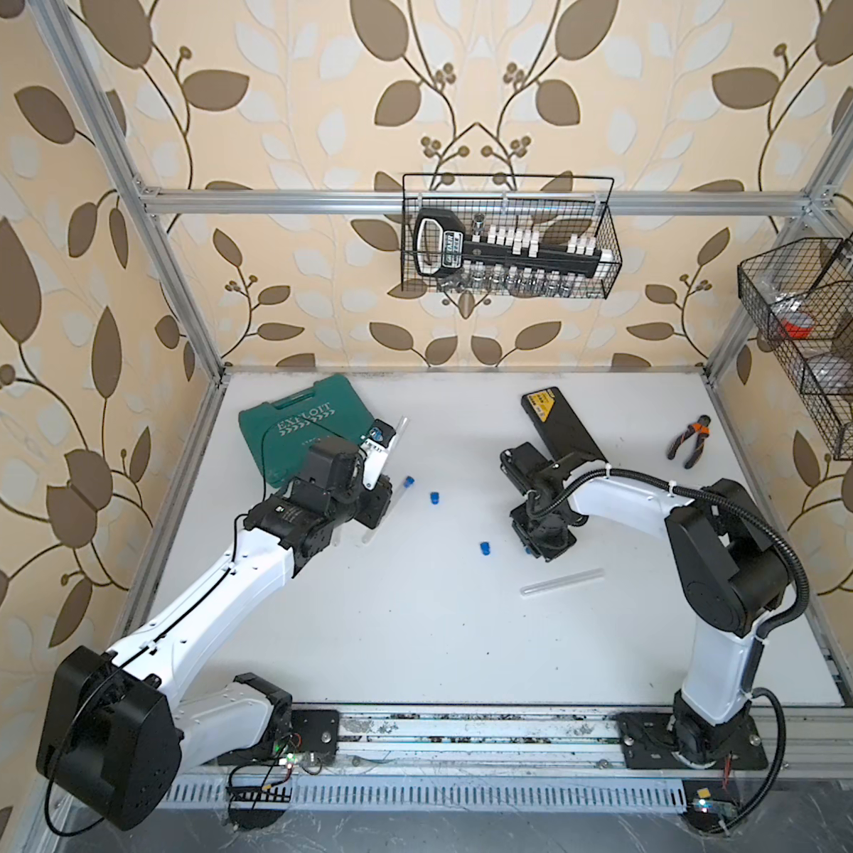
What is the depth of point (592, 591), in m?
0.902
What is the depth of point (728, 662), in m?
0.567
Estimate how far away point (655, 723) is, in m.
0.769
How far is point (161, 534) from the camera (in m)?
1.020
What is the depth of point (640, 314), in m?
1.133
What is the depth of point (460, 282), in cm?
89.0
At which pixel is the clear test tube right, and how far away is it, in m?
(598, 571), 0.925 m
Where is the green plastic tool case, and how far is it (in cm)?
(281, 437), 105.0 cm
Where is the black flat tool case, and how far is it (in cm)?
(556, 425), 110.0 cm
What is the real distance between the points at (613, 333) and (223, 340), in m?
0.895
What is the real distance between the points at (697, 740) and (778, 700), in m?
0.137
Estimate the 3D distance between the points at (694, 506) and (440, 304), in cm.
72.4
